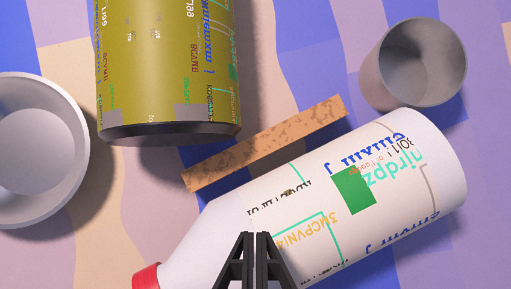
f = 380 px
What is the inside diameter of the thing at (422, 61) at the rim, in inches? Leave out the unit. 1.9
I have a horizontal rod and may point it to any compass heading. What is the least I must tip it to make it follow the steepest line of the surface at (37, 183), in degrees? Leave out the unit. 0
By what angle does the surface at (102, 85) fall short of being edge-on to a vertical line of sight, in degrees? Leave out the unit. 43
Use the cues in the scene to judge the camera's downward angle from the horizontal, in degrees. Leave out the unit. 85
